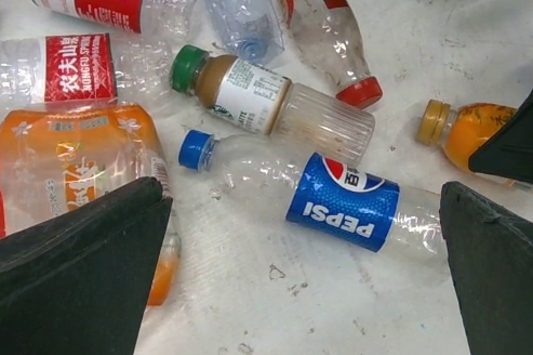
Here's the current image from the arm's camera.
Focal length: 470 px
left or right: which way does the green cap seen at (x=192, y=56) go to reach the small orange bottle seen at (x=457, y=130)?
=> Right
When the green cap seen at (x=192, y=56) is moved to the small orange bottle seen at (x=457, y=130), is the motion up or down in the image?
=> Down
